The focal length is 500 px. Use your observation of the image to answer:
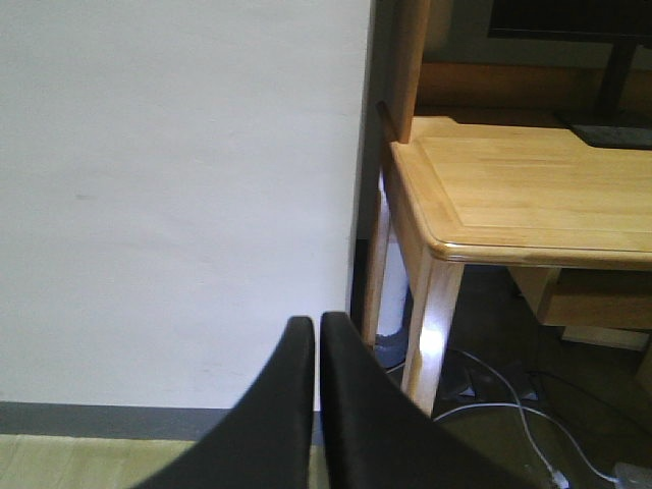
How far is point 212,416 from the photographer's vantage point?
1.108 m

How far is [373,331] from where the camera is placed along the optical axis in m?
1.267

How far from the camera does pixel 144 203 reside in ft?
2.779

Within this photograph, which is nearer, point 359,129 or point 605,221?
point 605,221

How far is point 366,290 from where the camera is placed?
1207 mm

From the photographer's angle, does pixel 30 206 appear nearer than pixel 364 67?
No

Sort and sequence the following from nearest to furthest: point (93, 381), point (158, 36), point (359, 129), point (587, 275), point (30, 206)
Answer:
point (587, 275) < point (158, 36) < point (359, 129) < point (30, 206) < point (93, 381)

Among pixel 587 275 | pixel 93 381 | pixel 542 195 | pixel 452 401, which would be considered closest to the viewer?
pixel 587 275

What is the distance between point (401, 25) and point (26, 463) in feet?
3.773

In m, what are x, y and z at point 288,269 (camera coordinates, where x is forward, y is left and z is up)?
(0.914, 0.048, -0.084)

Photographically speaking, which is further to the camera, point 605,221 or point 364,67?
point 364,67

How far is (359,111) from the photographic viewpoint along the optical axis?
76.5 centimetres

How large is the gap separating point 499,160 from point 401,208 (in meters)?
0.174

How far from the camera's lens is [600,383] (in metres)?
1.373

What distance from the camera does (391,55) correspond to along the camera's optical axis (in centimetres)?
88.0

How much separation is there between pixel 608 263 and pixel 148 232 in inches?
27.04

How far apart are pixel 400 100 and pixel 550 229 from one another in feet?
1.057

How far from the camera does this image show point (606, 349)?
149.0 cm

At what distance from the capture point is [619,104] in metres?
0.984

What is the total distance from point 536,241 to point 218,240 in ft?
1.723

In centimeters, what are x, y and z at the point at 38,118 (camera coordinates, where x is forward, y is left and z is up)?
(77.3, 42.1, 15.9)

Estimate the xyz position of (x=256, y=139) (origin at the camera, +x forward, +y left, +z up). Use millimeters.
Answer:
(789, 92, 132)

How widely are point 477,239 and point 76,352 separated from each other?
0.835 meters
